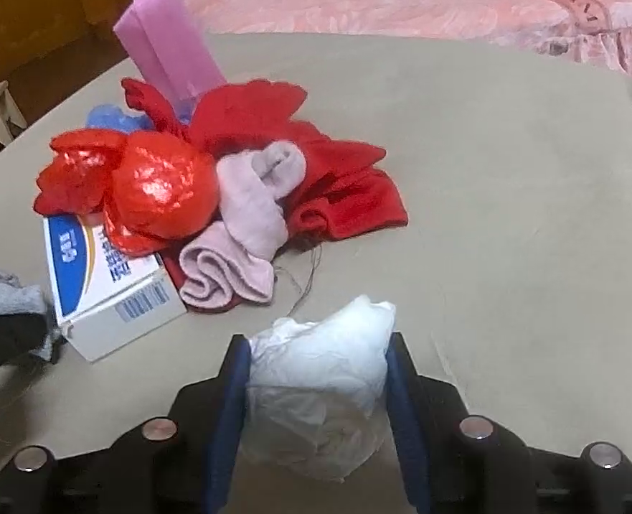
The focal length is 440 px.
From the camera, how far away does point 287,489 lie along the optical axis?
0.135m

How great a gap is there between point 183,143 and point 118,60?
2.556m

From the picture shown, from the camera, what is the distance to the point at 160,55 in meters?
0.210

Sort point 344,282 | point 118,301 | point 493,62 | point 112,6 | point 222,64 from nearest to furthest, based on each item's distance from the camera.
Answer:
point 118,301 < point 344,282 < point 493,62 < point 222,64 < point 112,6

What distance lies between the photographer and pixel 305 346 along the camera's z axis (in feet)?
0.366

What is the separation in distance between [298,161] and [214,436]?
13.1 centimetres

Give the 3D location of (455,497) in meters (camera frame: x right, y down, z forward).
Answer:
(0.023, 0.040, 0.063)

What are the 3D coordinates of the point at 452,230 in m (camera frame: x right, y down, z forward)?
(0.066, -0.013, 0.206)

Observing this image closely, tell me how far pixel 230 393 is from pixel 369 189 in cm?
14.9

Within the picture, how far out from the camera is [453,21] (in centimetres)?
57.4

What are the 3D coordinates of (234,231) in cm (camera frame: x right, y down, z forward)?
(-3.5, -1.1, 18.5)

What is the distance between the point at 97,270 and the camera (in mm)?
179

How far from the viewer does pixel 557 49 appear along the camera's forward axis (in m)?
0.638

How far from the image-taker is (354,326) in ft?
0.382

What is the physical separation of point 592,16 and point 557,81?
56.6cm

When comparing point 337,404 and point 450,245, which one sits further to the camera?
point 450,245

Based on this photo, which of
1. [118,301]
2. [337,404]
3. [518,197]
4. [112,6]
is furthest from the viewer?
[112,6]

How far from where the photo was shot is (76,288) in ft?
0.570

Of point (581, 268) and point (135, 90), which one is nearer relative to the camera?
point (581, 268)

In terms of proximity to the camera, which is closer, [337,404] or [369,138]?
[337,404]

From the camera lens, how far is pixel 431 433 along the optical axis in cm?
7.7
